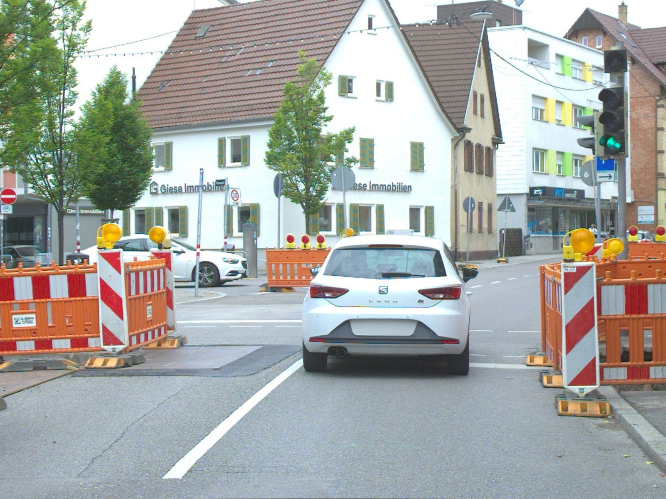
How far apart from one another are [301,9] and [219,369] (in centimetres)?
4295

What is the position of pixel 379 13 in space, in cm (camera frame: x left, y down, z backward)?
(-177, -891, -5409)

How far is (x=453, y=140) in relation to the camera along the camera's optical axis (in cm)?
5716

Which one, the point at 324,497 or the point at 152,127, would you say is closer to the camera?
the point at 324,497

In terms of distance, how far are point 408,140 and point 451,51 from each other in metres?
12.4

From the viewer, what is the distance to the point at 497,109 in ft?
222

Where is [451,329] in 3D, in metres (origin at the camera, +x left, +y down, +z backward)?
(-1.14, 0.78, -13.85)

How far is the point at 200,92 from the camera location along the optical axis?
56.4 m

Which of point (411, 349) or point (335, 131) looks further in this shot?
point (335, 131)

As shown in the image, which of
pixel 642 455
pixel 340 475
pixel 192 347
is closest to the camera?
pixel 340 475

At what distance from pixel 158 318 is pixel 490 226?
166 ft

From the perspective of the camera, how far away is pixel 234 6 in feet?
205

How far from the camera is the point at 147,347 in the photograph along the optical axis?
15.8m

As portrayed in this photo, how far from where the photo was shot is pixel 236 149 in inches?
2084

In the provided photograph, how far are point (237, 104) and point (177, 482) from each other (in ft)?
151

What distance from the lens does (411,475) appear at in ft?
29.3

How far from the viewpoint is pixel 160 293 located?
54.1 feet

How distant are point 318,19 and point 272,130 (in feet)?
19.6

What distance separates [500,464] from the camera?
9.39 meters

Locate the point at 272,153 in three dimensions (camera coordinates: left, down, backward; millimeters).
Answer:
(2188, -3453, -51693)

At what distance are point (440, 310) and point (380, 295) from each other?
0.60 m

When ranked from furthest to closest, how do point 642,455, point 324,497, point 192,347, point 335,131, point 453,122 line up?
1. point 453,122
2. point 335,131
3. point 192,347
4. point 642,455
5. point 324,497
